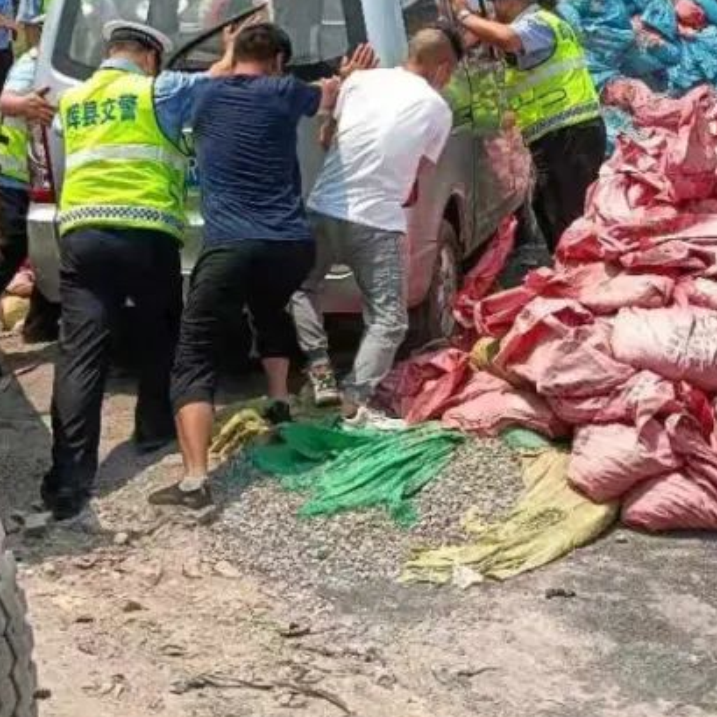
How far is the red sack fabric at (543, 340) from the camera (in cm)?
503.1
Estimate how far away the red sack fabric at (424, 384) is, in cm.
532.0
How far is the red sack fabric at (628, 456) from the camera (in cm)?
447.3
